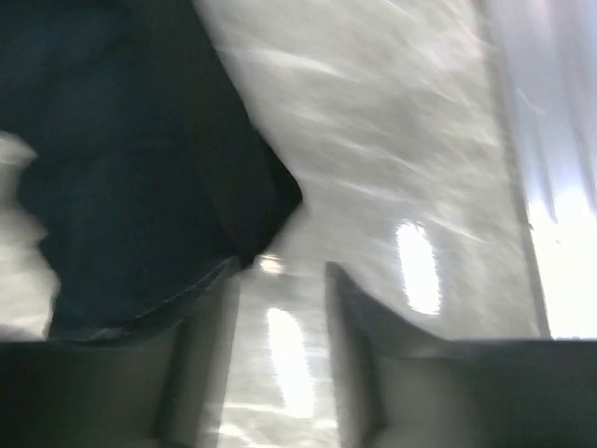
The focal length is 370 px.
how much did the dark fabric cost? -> can't tell its price from a photo.
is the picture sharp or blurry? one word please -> blurry
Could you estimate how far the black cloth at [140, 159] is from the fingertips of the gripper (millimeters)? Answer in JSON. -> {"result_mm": 176}
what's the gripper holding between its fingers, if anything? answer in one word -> nothing
